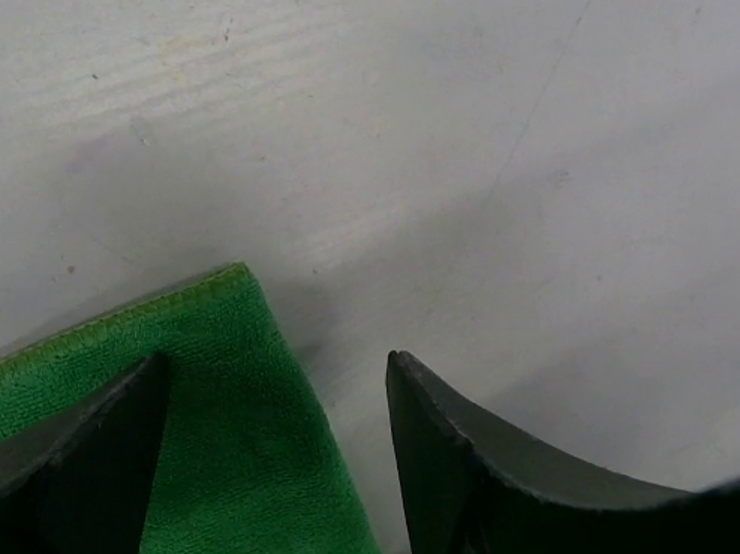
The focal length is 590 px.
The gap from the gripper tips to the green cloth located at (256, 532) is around 5.8 cm.
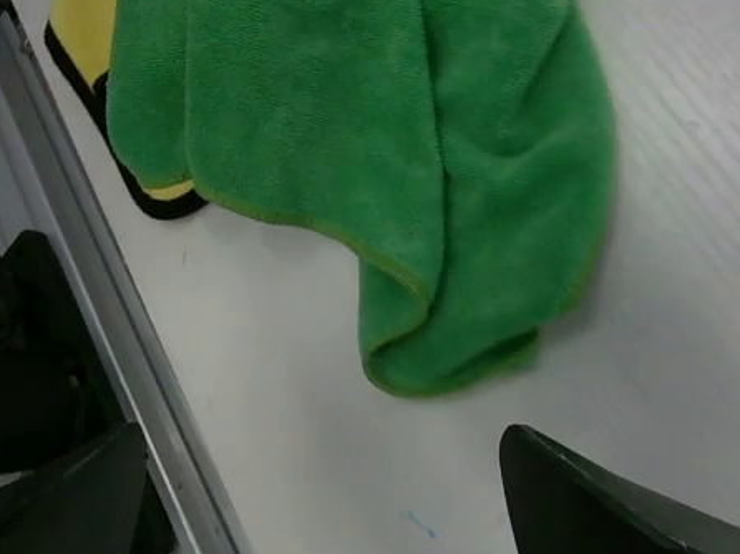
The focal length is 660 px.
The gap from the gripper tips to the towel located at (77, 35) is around 27.8 cm.
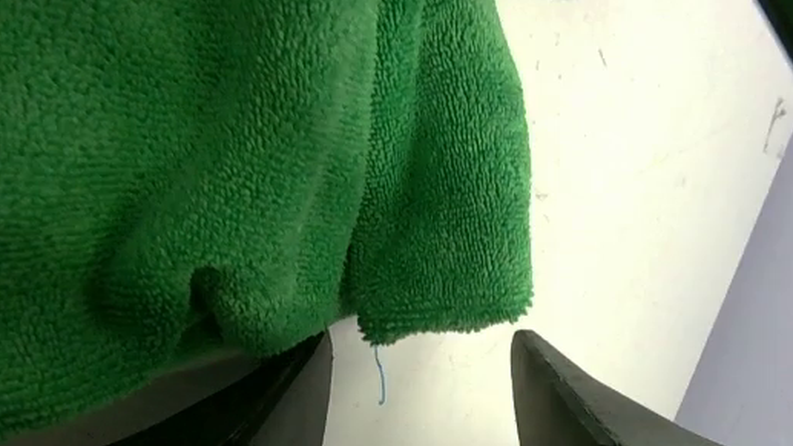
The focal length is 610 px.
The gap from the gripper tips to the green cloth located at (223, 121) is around 8.0 cm.
